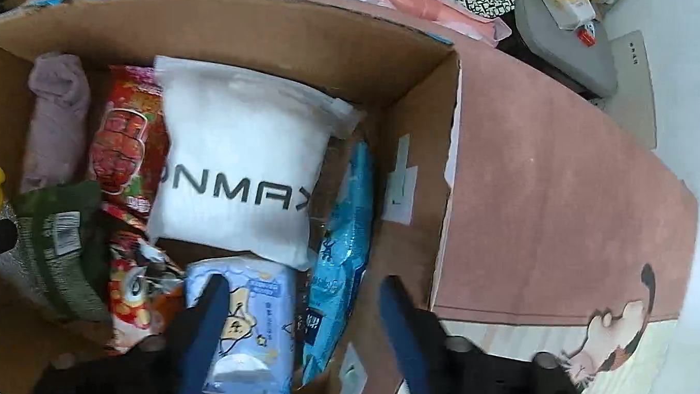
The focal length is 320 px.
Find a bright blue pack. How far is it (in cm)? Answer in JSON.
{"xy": [348, 231], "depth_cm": 19.6}
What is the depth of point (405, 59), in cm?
14.3
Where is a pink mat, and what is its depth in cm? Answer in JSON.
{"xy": [554, 180], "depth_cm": 23.8}
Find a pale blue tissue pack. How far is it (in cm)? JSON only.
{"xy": [255, 340], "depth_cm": 19.1}
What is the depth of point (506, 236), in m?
0.239
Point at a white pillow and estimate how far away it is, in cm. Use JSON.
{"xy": [245, 169], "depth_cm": 16.1}
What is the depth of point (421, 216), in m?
0.141
